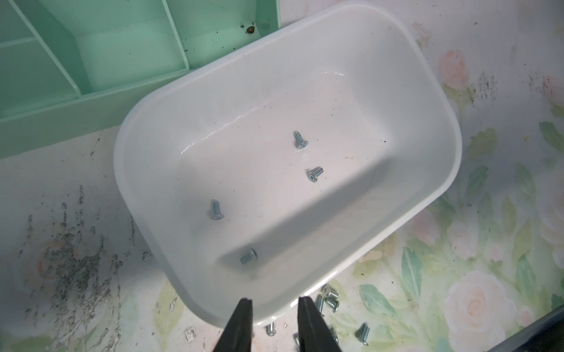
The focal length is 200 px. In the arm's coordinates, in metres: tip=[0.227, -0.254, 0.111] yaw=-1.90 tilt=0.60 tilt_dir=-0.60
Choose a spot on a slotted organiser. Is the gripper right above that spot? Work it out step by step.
Slotted organiser: pixel (87, 55)
Where the gripper would land: (258, 252)
Offset right in the image ~ -0.143 m
Offset up in the image ~ 0.159 m
Image right, in the arm's axes = (cos(yaw), sin(yaw)) = (cos(-1.90), sin(-1.90)) = (-0.323, -0.946)
Image up, in the arm's axes = (-sin(yaw), cos(yaw)) = (0.946, -0.323)
Move = offset right * image right + offset up * image up = -0.143 * (-0.323, -0.946) + 0.159 * (0.946, -0.323) = (0.197, 0.084) m
Goal = tip + move = (0.227, -0.254) + (0.197, 0.084) = (0.424, -0.170) m
Distance to move = sqrt(0.197**2 + 0.084**2) = 0.214 m
Lined up (within 0.02 m)? 0.214 >= 0.02, so no
